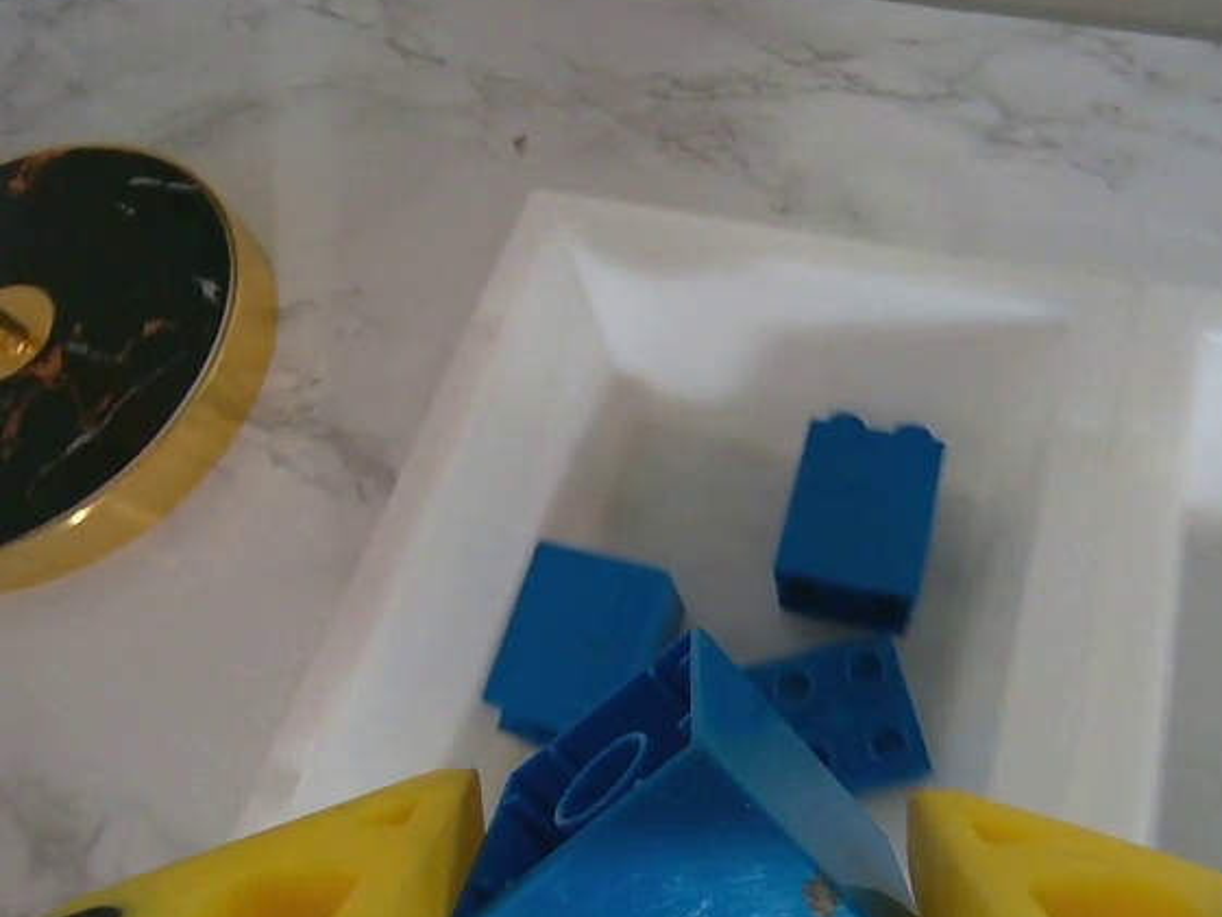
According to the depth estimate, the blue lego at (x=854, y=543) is 186 mm from the camera.
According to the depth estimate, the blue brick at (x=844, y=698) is 183 mm from the camera.
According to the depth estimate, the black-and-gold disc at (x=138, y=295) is 259 mm from the camera.
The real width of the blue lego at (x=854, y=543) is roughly 31 mm.
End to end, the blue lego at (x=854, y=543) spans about 45 mm.
